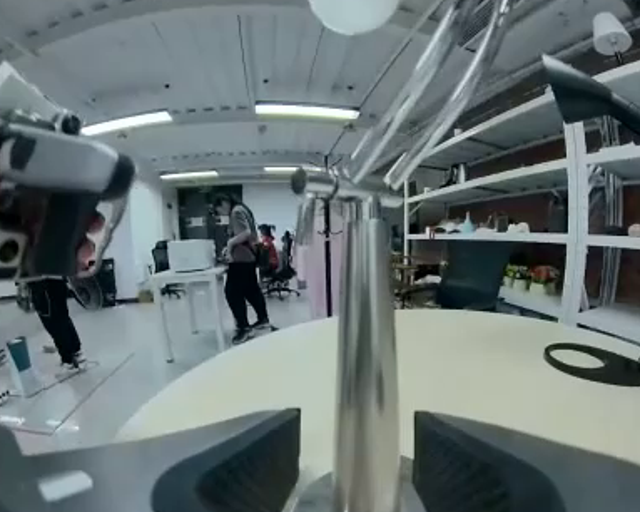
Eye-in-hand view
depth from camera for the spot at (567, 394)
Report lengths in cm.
The camera is 23.1cm from the spot at (567, 394).
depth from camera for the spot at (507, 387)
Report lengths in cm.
The camera is 28.7cm from the spot at (507, 387).
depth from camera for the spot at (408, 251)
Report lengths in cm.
The camera is 313.0cm from the spot at (408, 251).
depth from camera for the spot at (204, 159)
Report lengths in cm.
The camera is 495.1cm from the spot at (204, 159).
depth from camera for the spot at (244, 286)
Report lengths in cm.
The camera is 249.1cm from the spot at (244, 286).
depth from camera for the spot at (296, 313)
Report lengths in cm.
The camera is 339.9cm from the spot at (296, 313).
